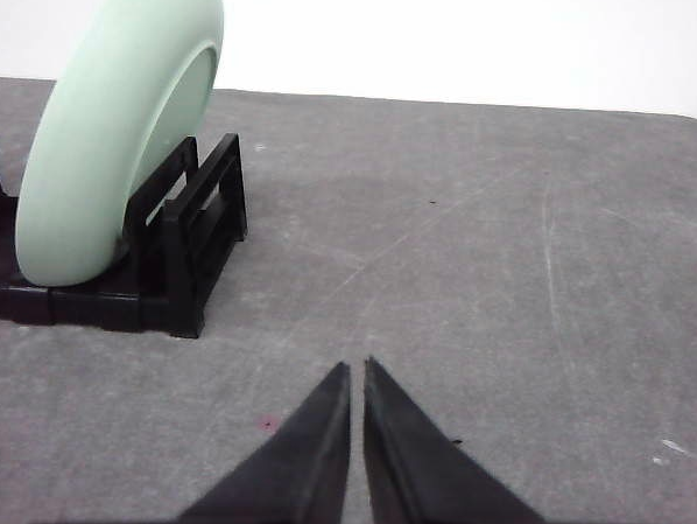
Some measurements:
Q: How far does the point at (127, 419) lie from the point of view of this shot? Round it. Use a full sentence.
A: The distance from the camera to the point at (127, 419) is 25 cm.
Q: How do the point at (401, 511) and the point at (600, 392) compare, which is closer to the camera? Use a full sentence.
A: Between the point at (401, 511) and the point at (600, 392), the lens is nearest to the point at (401, 511).
Q: So how far away from us is the point at (515, 160) in this picture? Round it. Use a full sentence.
A: The image puts the point at (515, 160) at a depth of 53 cm.
Q: Which has the lower depth value, the point at (309, 173) or the point at (678, 510)? Use a full sentence.
A: Of the point at (678, 510) and the point at (309, 173), the one nearer the lens is the point at (678, 510).
Q: What's the camera depth reading for the point at (636, 218)? Round it. Use a full sentence.
A: The scene depth at the point at (636, 218) is 43 cm.
Q: What is the Euclidean distance between the point at (515, 160) and the point at (600, 392)? Round it. Use a full sentence.
A: The point at (600, 392) lies at a distance from the point at (515, 160) of about 31 cm.
